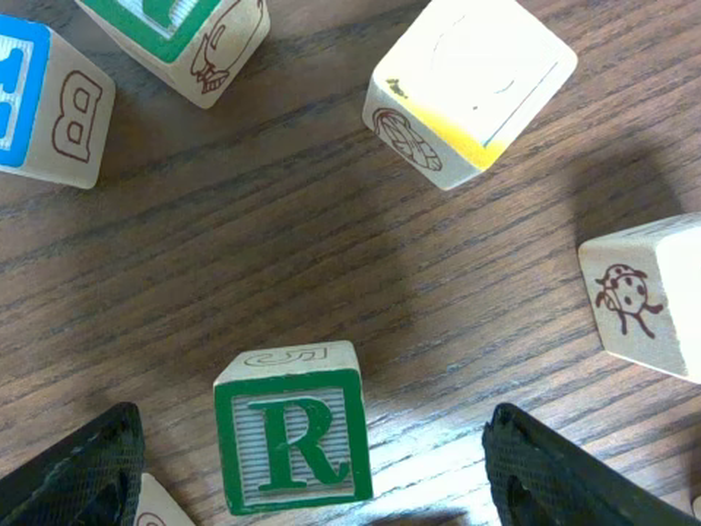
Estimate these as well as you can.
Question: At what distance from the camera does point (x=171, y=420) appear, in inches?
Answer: 4.8 inches

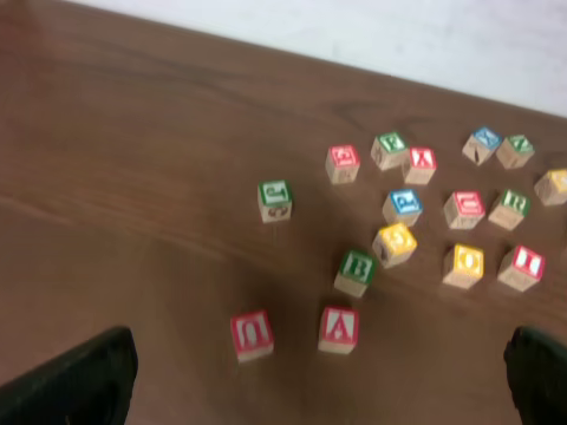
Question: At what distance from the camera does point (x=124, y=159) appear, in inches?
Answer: 17.7 inches

